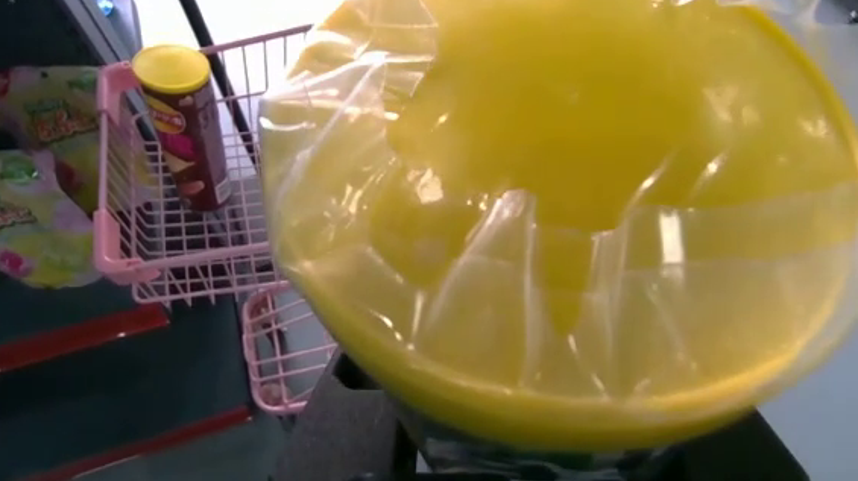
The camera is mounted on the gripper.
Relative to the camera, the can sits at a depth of 50.7 cm.
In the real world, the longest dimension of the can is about 20.6 cm.
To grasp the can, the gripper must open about 6.9 cm.
